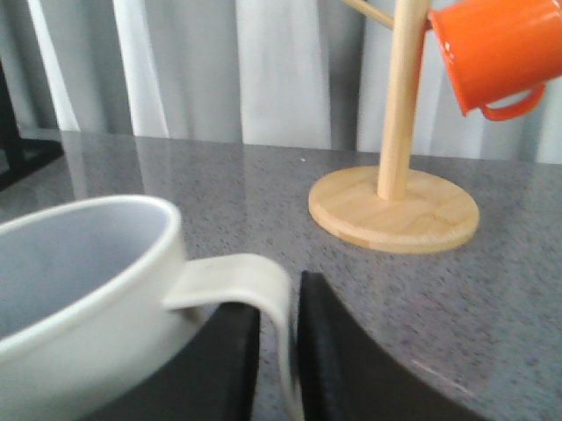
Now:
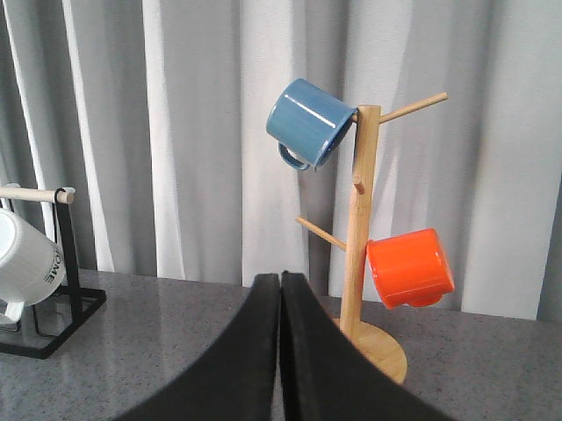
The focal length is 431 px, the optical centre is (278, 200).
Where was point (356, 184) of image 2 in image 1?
out of view
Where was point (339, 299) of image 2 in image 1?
[371, 154]
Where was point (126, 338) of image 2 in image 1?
[84, 190]
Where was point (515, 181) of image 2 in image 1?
out of view
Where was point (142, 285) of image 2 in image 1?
[113, 142]
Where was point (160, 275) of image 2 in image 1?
[137, 134]
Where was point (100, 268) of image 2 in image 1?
[61, 128]
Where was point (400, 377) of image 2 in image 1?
[472, 223]
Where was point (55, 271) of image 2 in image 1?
out of view
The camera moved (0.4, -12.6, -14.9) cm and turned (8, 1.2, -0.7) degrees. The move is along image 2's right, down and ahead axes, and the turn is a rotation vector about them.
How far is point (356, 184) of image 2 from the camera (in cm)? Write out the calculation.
In image 1: out of view, so can't triangulate
Depth: about 40.2 cm
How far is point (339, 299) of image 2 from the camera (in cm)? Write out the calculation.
In image 1: (371, 154)
Lens distortion: small
Corrected for the turn = (371, 154) rotated by (-8, -1.2, 0.7) degrees = (361, 215)
Parallax in y = 215 - 299 = -84 px
Pixels from centre = 215 - 200 = 15 px
Depth = (focal length * move down - pixels from centre * move ahead) / parallax = (431 * (-12.6) - 15 * (-14.9)) / (-84) = (-5430.6 - (-223.5)) / (-84) = -5207.1 / (-84) = 62.0 cm
